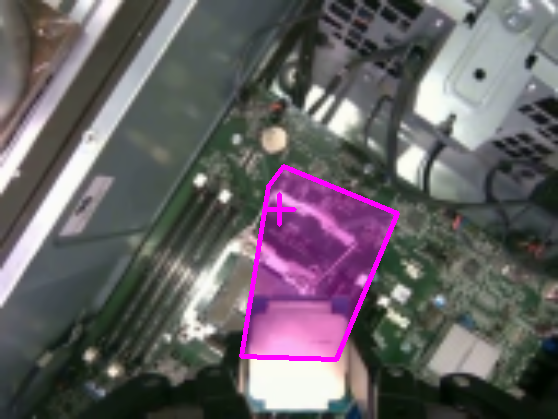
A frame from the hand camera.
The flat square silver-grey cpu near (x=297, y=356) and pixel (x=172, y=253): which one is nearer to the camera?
The flat square silver-grey cpu near (x=297, y=356).

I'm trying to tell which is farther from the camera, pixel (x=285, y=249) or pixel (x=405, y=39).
Pixel (x=285, y=249).

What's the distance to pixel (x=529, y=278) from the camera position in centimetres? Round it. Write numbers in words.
Twenty-seven centimetres.

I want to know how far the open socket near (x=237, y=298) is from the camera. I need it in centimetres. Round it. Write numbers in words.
Twenty-six centimetres.

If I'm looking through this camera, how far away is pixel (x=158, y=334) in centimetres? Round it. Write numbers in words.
Twenty-six centimetres.

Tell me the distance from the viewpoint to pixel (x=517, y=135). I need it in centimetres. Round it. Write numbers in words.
Twenty-four centimetres.

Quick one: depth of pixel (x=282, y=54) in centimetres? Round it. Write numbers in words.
Twenty-seven centimetres.

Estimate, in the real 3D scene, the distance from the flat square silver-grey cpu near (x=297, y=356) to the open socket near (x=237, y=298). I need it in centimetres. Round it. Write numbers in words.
Twelve centimetres.

